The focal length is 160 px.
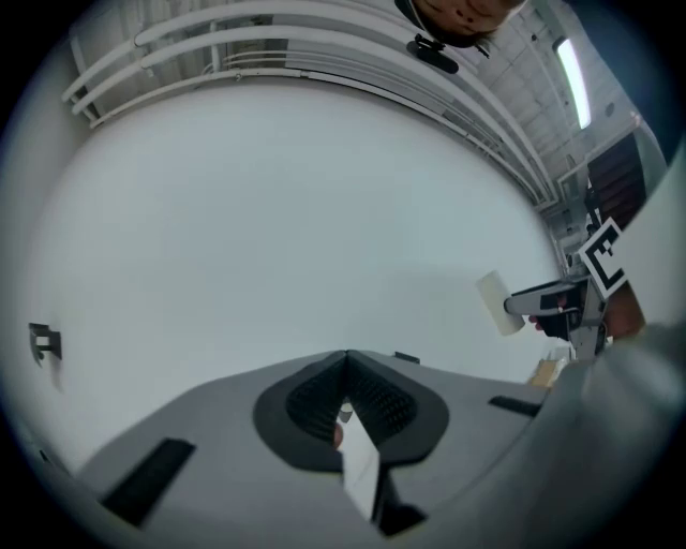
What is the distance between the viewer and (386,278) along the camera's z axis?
0.385 meters

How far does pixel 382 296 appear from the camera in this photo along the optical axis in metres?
0.368

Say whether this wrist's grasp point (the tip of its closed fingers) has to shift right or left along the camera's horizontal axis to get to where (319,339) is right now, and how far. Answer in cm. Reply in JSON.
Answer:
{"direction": "left", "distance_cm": 5.3}

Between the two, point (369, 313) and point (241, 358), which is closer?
point (241, 358)

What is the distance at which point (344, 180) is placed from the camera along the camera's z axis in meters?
0.437

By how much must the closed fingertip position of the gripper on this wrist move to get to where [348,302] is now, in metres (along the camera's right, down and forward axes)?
(0.006, 0.014, 0.233)

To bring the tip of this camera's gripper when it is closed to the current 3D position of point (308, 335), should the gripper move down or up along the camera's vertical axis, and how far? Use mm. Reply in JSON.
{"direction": "down", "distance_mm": 72}

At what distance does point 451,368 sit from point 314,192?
2.039ft

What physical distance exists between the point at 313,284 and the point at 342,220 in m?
0.179

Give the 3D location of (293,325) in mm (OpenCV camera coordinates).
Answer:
(-97, 106, 300)

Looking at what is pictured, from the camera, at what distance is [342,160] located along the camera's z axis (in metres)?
0.463

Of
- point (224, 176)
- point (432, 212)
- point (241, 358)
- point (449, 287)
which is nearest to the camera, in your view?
point (241, 358)

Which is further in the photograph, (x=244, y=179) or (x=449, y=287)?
(x=449, y=287)

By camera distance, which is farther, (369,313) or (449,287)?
(449,287)

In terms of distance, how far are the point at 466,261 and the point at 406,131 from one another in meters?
0.760

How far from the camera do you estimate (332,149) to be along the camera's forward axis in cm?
46.9

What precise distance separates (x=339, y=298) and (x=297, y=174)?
35.4 cm

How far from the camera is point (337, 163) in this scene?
45.2 cm

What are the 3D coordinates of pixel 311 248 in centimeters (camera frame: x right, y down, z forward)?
(-6.9, -5.2, 35.3)

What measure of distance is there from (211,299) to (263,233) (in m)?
0.176

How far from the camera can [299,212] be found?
369 millimetres

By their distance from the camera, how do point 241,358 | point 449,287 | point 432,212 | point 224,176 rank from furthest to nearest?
point 432,212
point 449,287
point 224,176
point 241,358

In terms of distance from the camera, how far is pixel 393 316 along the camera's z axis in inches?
14.27

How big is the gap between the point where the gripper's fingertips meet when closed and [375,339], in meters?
0.253

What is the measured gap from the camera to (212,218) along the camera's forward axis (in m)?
0.306

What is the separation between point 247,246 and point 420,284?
1.427 ft

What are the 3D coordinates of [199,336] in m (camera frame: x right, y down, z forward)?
(-0.278, 0.126, 0.241)
